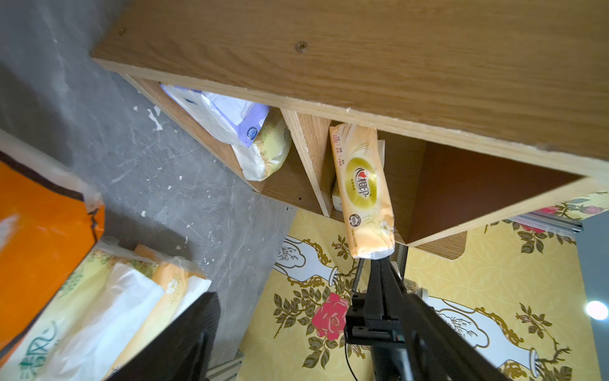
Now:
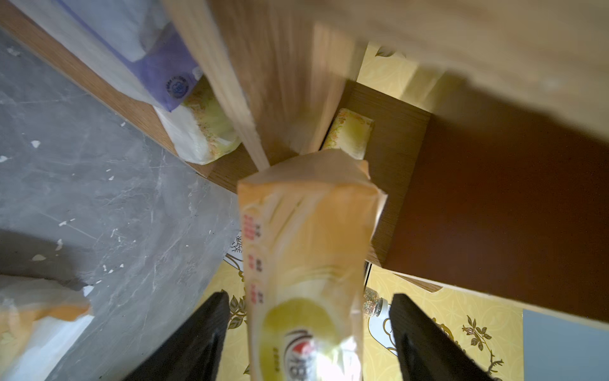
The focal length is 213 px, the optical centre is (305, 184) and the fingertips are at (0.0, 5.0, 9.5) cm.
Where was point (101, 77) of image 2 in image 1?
[212, 135]
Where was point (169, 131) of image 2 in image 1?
[240, 161]
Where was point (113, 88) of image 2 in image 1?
[214, 140]
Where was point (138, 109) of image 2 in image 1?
[224, 150]
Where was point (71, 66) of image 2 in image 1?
[200, 133]
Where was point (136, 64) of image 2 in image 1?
[237, 126]
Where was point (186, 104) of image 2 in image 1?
[254, 142]
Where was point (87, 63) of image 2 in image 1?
[208, 130]
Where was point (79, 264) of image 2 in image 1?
[194, 255]
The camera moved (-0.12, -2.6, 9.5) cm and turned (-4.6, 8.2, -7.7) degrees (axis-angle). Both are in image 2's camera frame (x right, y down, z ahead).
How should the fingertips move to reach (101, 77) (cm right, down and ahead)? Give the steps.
In image 1: (212, 135)
Lens distortion: small
With the camera's turn undone = (212, 135) rotated by (4.6, -8.2, 7.7) degrees = (180, 96)
Parallax in x = 180 - 101 = 79 px
Pixels from centre = 180 - 305 = -125 px
Depth = (focal length × move right - pixels from centre × move ahead) / parallax = (213 × (-0.12) - (-125) × 9.5) / 79 = (-25.56 - (-1187.5)) / 79 = 1161.94 / 79 = 14.7 cm
Right of the camera ≈ -14.1 cm
Down from the camera ≈ -7.0 cm
From the fingertips = (right, down, depth) - fingertips = (-14.1, -7.0, 14.7) - (0.0, 5.0, 9.5) = (-14.1, -12.0, 5.2) cm
Would the fingertips close on that exact spot? no
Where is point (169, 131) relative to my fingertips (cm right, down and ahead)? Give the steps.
In image 1: (240, 161)
Lens distortion: small
With the camera's turn undone = (240, 161) rotated by (4.6, -8.2, 7.7) degrees = (209, 130)
Parallax in x = 209 - 169 = 40 px
Pixels from centre = 209 - 305 = -96 px
Depth = (focal length × move right - pixels from centre × move ahead) / parallax = (213 × (-0.12) - (-96) × 9.5) / 40 = (-25.56 - (-912)) / 40 = 886.44 / 40 = 22.2 cm
Right of the camera ≈ -14.3 cm
Down from the camera ≈ -5.2 cm
From the fingertips = (right, down, depth) - fingertips = (-14.3, -5.2, 22.2) - (0.0, 5.0, 9.5) = (-14.3, -10.2, 12.7) cm
Would the fingertips close on that exact spot? no
